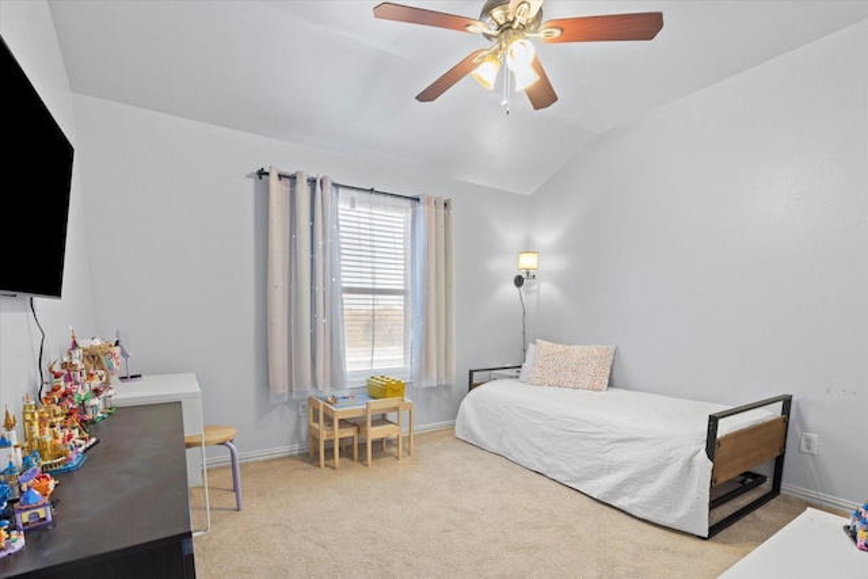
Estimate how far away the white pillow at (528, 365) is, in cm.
383.4
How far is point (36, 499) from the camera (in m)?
0.816
